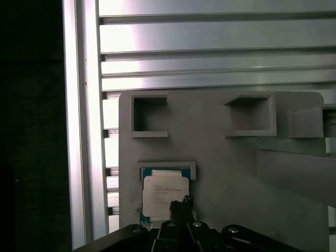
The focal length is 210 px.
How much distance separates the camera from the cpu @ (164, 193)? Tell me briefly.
Roughly 0.194 m from the viewpoint.

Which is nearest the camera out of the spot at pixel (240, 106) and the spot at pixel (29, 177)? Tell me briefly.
The spot at pixel (240, 106) is closest.

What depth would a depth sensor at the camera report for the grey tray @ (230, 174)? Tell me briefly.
The grey tray @ (230, 174) sits about 0.213 m away.

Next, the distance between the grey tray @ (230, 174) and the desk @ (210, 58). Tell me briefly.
roughly 0.124 m

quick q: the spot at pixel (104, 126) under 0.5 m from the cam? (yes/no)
yes

